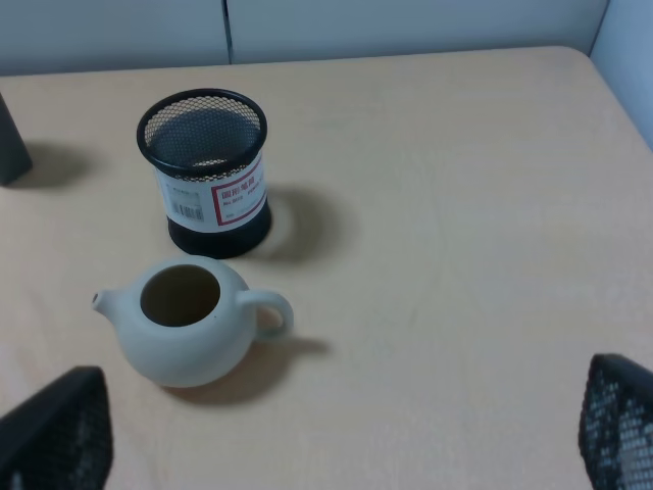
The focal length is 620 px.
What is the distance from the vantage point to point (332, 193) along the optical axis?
533 mm

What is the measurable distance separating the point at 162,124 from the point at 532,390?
31.9cm

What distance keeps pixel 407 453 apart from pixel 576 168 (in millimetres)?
313

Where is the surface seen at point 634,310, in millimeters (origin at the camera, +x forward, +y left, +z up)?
(459, -223, -48)

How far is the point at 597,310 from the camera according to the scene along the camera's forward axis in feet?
1.50

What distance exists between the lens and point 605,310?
0.46 meters

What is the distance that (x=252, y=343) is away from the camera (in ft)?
1.42

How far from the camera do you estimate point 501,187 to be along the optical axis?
0.54m

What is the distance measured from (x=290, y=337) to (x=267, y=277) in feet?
0.19

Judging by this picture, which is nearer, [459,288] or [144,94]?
[459,288]

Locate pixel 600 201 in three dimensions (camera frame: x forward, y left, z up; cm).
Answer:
(53.1, -23.0, 3.7)

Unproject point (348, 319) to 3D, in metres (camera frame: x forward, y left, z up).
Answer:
(0.449, -0.014, -0.053)

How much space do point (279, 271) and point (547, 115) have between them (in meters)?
0.32

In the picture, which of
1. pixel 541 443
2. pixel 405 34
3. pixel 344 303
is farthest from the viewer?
pixel 405 34

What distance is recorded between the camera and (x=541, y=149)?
22.61 inches

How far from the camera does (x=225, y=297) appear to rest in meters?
0.39

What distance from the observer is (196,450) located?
385 mm

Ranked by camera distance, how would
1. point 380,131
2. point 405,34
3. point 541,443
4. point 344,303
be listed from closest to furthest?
point 541,443 → point 344,303 → point 380,131 → point 405,34

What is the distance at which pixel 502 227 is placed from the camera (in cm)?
51.0

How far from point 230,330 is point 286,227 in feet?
0.47

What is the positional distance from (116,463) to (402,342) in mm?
199

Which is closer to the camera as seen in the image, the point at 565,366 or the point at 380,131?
the point at 565,366

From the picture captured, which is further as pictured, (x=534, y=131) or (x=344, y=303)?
(x=534, y=131)
